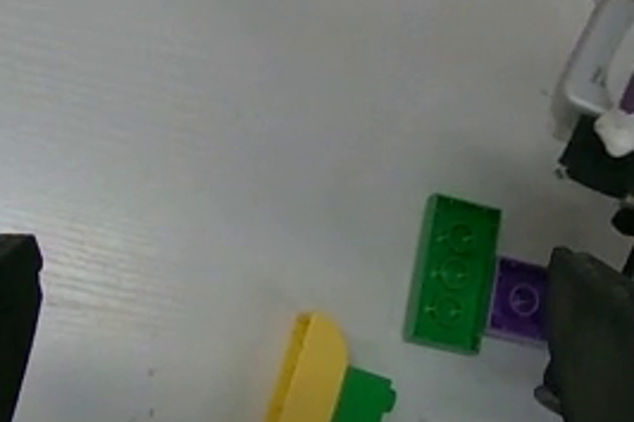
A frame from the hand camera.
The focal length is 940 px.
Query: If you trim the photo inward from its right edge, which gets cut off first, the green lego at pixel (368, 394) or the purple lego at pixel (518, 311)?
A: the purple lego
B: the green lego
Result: A
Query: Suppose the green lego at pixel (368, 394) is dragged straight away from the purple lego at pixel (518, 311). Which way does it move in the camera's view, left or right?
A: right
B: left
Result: B
